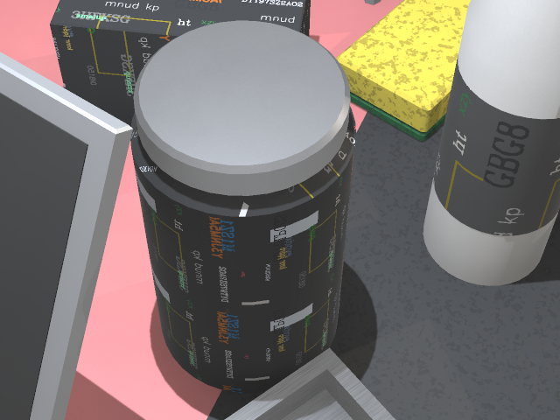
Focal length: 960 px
Prompt: Who is nearer to the camera, the jar at pixel (244, 198) or the sponge at pixel (408, 64)?
Response: The jar

Prompt: Estimate how far from the lens pixel (460, 11) is.
Response: 550 mm

Prompt: If you measured from the camera, would pixel (206, 6) or pixel (337, 75) be closer?
Response: Pixel (337, 75)

Prompt: depth from camera for pixel (266, 269)
Response: 348 mm

Prompt: The jar at pixel (244, 198) to the sponge at pixel (408, 64), how far?
Response: 228 mm

Prompt: Find the real distance, not the image one, between pixel (514, 79) and pixel (266, 269).
Response: 118 mm

Prompt: Please tell me the depth of pixel (23, 285) as seen from the camera.
Response: 327 mm

Prompt: What's the range from the camera to pixel (292, 14)?
Response: 479 mm

